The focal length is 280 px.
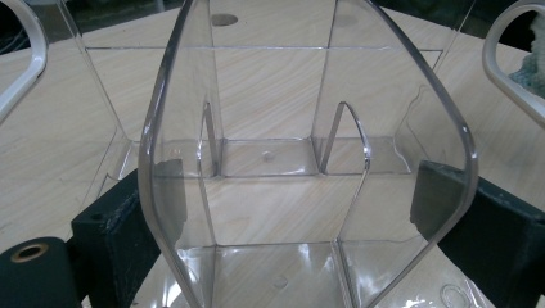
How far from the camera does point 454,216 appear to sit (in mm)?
68

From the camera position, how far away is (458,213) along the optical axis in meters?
0.067

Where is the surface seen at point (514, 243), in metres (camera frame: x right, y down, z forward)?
(0.051, 0.019, 0.058)

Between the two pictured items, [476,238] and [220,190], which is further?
[220,190]

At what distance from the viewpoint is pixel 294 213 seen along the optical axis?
0.198 meters

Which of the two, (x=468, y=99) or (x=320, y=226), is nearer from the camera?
(x=320, y=226)

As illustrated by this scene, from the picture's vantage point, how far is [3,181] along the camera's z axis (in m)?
0.208

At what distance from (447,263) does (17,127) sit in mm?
361

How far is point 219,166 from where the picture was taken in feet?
0.736

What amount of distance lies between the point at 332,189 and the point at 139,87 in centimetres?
22.7

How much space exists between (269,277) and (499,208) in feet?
0.437

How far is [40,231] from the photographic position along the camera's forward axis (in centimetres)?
18.2

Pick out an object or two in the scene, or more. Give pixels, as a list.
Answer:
- curved clear wall [289, 96]

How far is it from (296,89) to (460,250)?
25.2 centimetres

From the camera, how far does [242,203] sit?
0.202 meters

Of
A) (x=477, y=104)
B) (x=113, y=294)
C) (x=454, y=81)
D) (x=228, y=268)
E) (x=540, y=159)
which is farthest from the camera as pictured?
(x=454, y=81)

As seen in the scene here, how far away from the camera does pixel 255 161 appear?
0.756ft

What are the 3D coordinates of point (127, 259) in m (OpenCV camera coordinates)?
(-0.033, 0.024, 0.063)
